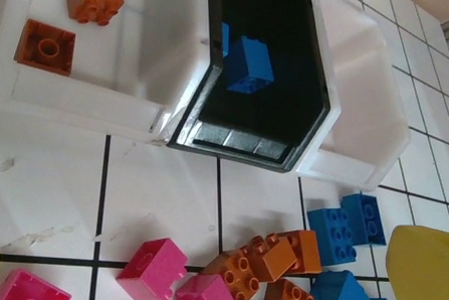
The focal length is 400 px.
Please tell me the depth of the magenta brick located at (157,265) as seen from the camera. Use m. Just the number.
0.234

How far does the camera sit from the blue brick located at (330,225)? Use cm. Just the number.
35.6

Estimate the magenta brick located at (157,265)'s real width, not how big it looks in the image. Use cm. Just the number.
4.1

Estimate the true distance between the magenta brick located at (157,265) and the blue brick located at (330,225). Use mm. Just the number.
192

